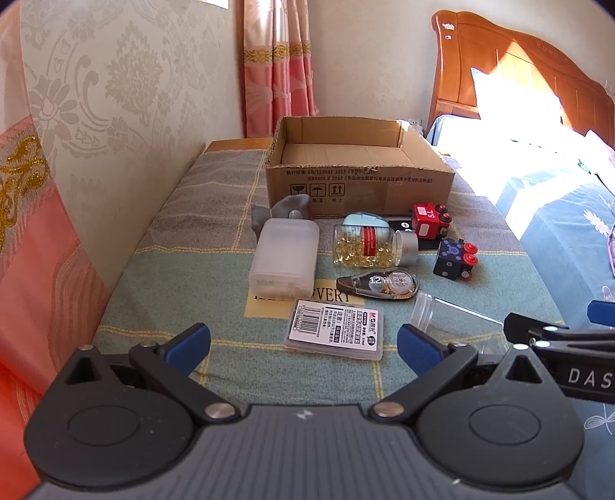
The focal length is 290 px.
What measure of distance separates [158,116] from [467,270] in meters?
0.49

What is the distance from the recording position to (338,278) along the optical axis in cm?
29.5

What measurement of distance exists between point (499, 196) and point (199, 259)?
950mm

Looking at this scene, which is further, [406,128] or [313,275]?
[406,128]

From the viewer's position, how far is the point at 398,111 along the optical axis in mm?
1434

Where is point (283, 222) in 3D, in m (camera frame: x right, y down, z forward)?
(-0.022, -0.038, 0.313)

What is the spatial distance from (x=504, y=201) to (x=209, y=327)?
3.136 ft

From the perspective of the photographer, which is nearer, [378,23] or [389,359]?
[389,359]

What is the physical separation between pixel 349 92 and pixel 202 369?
61.03 inches

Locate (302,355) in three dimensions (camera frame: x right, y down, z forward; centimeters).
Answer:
(-0.1, 8.7, 24.3)

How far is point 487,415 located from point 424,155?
46.3 cm

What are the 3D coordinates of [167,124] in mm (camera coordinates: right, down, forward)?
(-232, -225, 410)

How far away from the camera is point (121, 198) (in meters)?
0.31

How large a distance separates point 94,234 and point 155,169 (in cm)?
17.5

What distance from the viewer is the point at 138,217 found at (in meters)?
0.35

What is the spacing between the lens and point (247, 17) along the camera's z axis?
0.69 m

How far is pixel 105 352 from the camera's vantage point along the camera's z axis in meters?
0.23

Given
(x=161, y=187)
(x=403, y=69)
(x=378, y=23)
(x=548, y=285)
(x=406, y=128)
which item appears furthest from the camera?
(x=403, y=69)

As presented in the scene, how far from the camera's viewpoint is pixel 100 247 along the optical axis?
0.885ft

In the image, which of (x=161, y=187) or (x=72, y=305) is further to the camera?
(x=161, y=187)

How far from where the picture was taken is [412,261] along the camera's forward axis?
296mm

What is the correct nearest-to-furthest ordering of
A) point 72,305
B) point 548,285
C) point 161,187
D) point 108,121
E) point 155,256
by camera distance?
point 72,305, point 108,121, point 155,256, point 161,187, point 548,285

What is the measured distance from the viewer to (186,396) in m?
0.06
